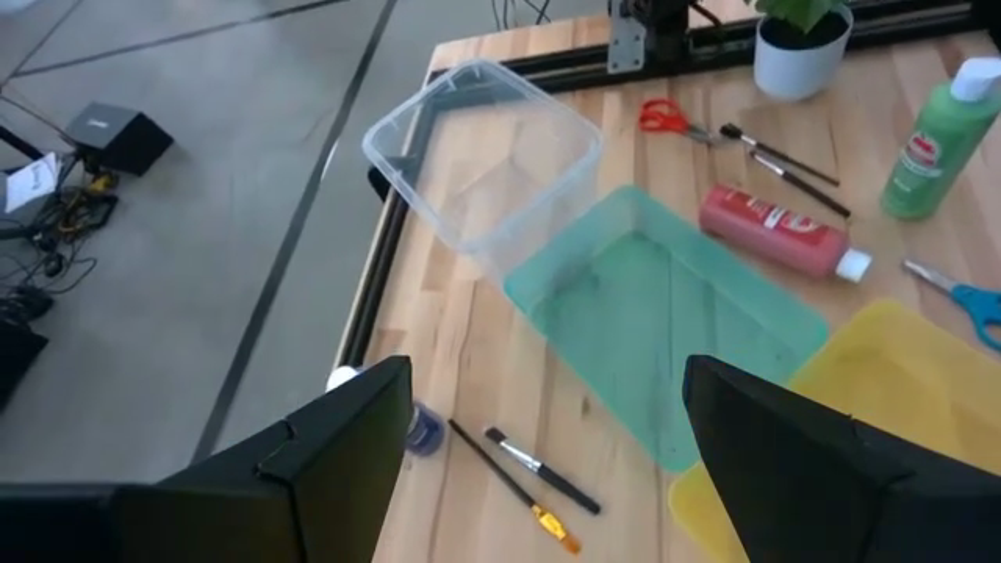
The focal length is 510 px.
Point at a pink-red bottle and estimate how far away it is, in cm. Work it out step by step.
Position in the image: (748, 221)
Edge pixels: (776, 260), (794, 213)
Size in pixels = sqrt((794 - 776)^2 + (260 - 213)^2) = 50 px
Physical size: about 4.9 cm
Depth = focal length * physical size / size in pixels = 510 * 4.9 / 50 = 50.0 cm
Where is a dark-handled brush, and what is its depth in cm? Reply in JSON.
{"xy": [495, 435], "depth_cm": 52.0}
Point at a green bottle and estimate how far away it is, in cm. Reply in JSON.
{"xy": [961, 110], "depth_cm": 40.4}
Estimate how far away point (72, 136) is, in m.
2.82
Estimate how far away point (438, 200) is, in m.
0.72
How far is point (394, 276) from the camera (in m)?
0.68
